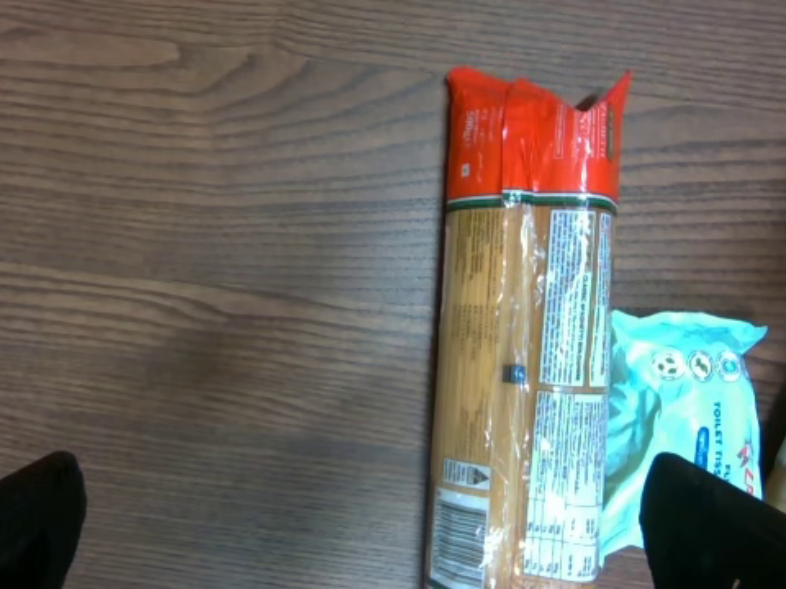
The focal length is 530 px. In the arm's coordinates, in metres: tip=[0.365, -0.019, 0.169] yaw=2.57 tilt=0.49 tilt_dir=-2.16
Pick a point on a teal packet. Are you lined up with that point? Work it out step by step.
Teal packet: pixel (682, 385)
Spot straight below the gripper: (349, 372)
Offset right in the picture ≈ 0.153 m
Offset up in the picture ≈ -0.001 m
Picture right, in the arm's axes = (cos(yaw), sin(yaw)) = (cos(2.57), sin(2.57)) = (-0.841, 0.541)
Picture up, in the arm's axes = (-sin(yaw), cos(yaw)) = (-0.541, -0.841)
Move = offset right × picture right + offset up × picture up = 0.153 × (-0.841, 0.541) + (-0.001) × (-0.541, -0.841) = (-0.128, 0.084) m
New position = tip + move = (0.365, -0.019) + (-0.128, 0.084) = (0.237, 0.065) m
Length of the move = √((-0.128)² + 0.084²) = 0.153 m
Lined up (within 0.02 m)? 0.153 ≥ 0.02, so no
